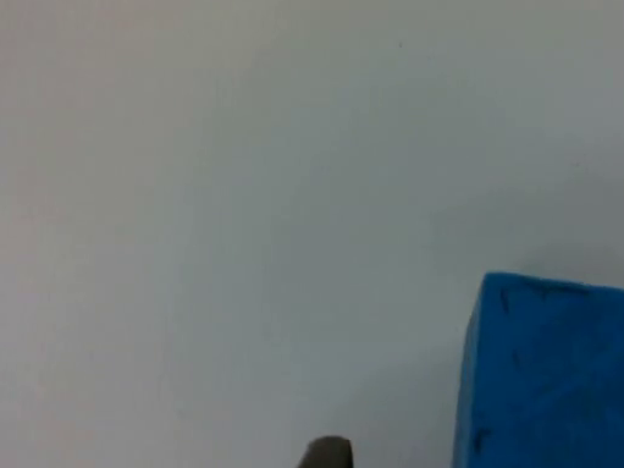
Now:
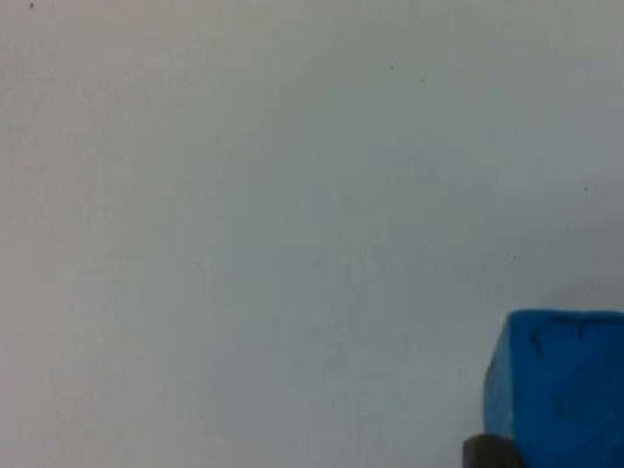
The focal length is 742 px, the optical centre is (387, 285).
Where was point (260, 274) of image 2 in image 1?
[275, 240]
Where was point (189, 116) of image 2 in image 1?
[211, 91]
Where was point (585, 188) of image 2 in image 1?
[573, 171]
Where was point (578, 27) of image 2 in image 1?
[574, 18]
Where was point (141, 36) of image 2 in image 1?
[166, 12]
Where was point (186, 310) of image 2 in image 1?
[208, 271]
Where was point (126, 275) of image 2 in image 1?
[153, 237]
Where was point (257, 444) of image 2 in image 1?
[271, 392]
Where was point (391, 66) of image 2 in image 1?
[399, 49]
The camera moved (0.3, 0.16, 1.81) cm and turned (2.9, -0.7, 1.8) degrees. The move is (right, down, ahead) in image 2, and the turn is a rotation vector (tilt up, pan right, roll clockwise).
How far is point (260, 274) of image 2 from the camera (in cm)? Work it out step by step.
In image 1: (275, 240)
Lens distortion: small
Corrected for the turn = (275, 240) rotated by (-2.9, 0.7, -1.8) degrees = (284, 281)
Parallax in x = 284 - 260 = 24 px
Pixels from centre = 284 - 387 = -103 px
Depth = (focal length * move right - pixels from centre * move ahead) / parallax = (742 * 0.3 - (-103) * 1.81) / 24 = (222.6 - (-186.43)) / 24 = 409.03 / 24 = 17.0 cm
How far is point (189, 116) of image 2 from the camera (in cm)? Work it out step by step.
In image 1: (211, 91)
Lens distortion: small
Corrected for the turn = (211, 91) rotated by (-2.9, 0.7, -1.8) degrees = (217, 136)
Parallax in x = 217 - 189 = 28 px
Pixels from centre = 217 - 387 = -170 px
Depth = (focal length * move right - pixels from centre * move ahead) / parallax = (742 * 0.3 - (-170) * 1.81) / 28 = (222.6 - (-307.7)) / 28 = 530.3 / 28 = 18.9 cm
